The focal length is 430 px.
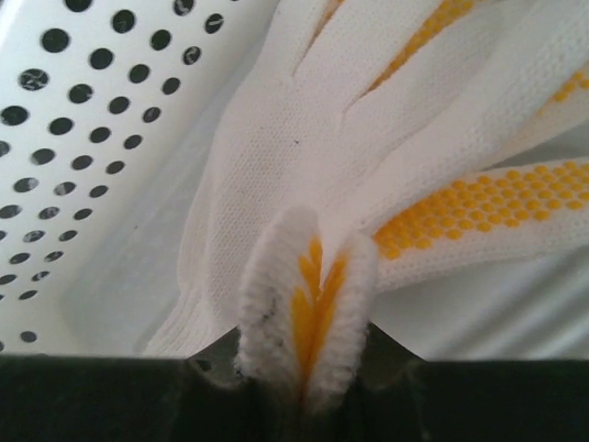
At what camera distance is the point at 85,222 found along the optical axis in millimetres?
207

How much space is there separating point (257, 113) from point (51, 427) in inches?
5.52

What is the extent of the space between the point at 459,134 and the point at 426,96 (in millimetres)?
20

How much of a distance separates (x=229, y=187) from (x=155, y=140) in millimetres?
55

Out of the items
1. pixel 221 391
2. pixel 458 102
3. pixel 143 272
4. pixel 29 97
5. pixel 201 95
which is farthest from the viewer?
pixel 143 272

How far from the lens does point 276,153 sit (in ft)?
0.515

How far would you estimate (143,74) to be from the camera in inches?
6.57

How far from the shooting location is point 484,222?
12.2cm

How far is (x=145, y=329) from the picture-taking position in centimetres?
20.9

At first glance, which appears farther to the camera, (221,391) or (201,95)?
(201,95)

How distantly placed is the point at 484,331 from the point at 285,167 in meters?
0.088

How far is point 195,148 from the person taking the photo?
19.4 cm

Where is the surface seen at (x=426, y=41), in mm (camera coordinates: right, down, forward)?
(42, -57, 136)

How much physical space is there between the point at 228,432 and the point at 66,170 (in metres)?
0.161

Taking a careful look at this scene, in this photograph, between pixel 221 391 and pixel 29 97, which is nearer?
pixel 221 391

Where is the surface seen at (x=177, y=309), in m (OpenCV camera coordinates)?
(-0.049, 0.037, 0.183)

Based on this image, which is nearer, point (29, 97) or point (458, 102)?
point (458, 102)

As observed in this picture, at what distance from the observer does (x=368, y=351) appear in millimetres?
82

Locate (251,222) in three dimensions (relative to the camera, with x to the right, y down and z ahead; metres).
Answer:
(-0.016, 0.001, 0.161)

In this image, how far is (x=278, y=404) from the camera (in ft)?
0.237

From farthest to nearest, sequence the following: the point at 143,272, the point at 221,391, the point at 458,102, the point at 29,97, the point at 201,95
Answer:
1. the point at 143,272
2. the point at 201,95
3. the point at 29,97
4. the point at 458,102
5. the point at 221,391

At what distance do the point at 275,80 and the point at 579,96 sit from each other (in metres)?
0.098

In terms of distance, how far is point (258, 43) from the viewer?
184 mm
